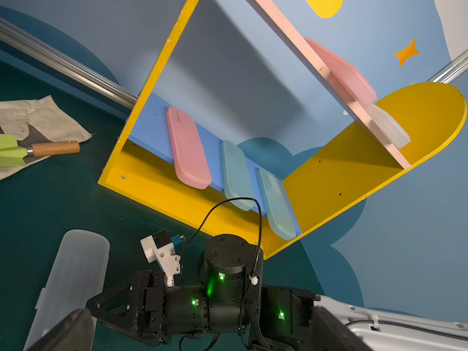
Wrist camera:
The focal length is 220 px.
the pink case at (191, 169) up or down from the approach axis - down
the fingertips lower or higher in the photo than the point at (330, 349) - higher
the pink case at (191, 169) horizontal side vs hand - left
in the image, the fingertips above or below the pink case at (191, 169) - below
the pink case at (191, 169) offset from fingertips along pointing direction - 31.3 centimetres
